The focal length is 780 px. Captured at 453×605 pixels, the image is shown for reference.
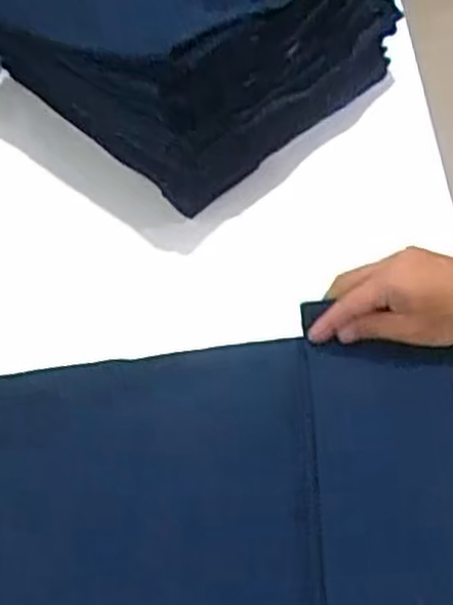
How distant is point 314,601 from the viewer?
56.1 cm

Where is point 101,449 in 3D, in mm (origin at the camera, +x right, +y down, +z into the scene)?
(-99, 120, 639)

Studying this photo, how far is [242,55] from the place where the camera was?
28.22 inches

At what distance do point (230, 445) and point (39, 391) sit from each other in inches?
6.76

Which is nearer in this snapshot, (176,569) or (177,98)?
(176,569)

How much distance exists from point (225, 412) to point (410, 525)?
6.81 inches

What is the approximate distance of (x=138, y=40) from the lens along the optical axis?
0.82 meters

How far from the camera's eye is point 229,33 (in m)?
0.69

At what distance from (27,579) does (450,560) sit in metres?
0.32

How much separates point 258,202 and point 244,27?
0.611 ft

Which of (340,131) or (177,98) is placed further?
(340,131)

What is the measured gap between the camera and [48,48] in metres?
0.85

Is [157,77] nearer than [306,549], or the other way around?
[306,549]

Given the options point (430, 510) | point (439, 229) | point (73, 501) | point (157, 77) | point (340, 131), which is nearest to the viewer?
point (430, 510)

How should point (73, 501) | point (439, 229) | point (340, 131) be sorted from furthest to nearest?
point (439, 229) > point (340, 131) > point (73, 501)

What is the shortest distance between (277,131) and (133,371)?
290mm

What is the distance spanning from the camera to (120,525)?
0.61 meters

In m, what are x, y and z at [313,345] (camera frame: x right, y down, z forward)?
(0.071, 0.036, 0.636)

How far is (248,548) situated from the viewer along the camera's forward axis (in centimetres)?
58.7

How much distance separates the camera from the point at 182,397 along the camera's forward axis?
2.106 ft

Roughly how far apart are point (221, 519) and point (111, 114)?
0.41 meters

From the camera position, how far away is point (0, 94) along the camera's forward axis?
0.97 meters

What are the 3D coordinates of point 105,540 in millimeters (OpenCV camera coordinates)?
(-94, 186, 606)
